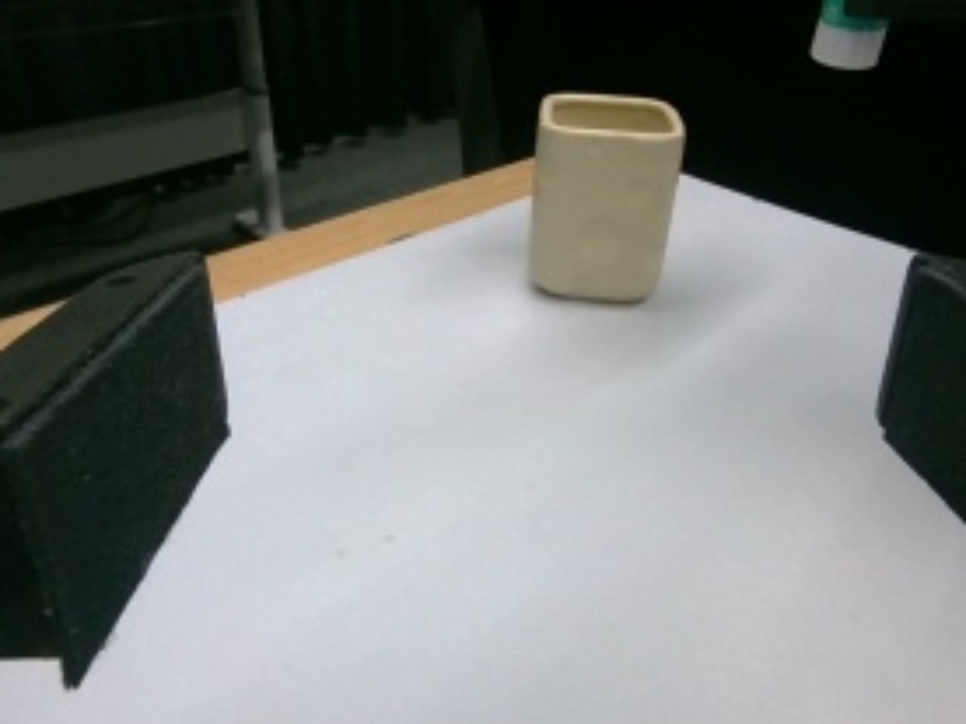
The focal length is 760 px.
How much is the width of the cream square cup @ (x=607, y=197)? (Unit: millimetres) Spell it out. seventy-nine millimetres
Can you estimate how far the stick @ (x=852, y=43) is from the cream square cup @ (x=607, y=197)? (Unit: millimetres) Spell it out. one hundred sixty-five millimetres
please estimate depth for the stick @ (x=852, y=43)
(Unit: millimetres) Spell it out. two hundred eighty-five millimetres
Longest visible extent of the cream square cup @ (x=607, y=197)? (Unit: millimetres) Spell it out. one hundred thirty-one millimetres
